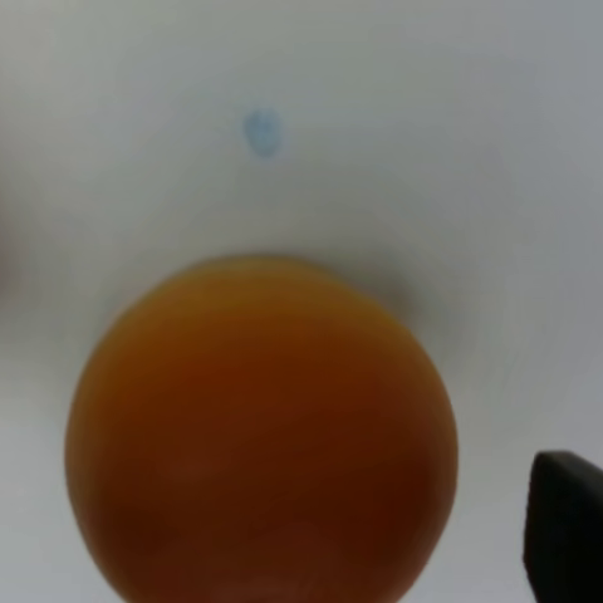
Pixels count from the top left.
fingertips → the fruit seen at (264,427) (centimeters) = 1.2
